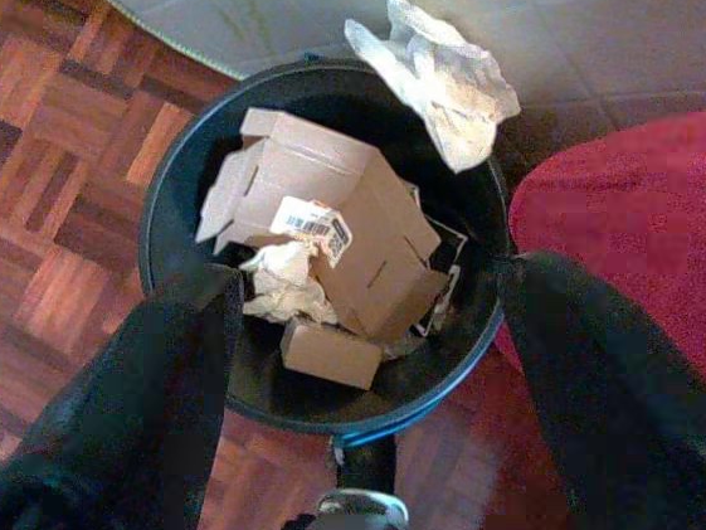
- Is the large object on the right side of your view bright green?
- No, the large object on the right is red.
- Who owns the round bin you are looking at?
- I can't tell from the photo who owns the bin.
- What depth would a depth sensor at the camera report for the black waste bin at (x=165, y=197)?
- Roughly 42.1 cm.
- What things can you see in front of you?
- I can see a black round bin, pieces of cardboard, crumpled white paper, a barcode label, a wooden parquet floor, a tiled surface, something red on the right and my dark gripper fingers.
